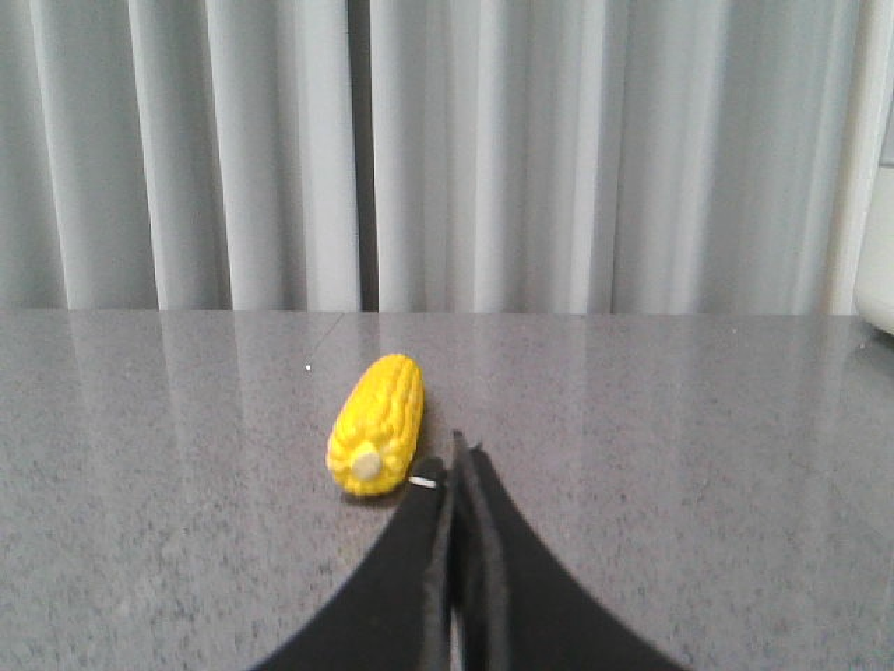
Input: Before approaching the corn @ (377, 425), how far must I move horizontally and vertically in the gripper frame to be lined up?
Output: Left by 4 centimeters and down by 11 centimeters.
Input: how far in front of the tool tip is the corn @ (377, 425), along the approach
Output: Approximately 22 centimeters.
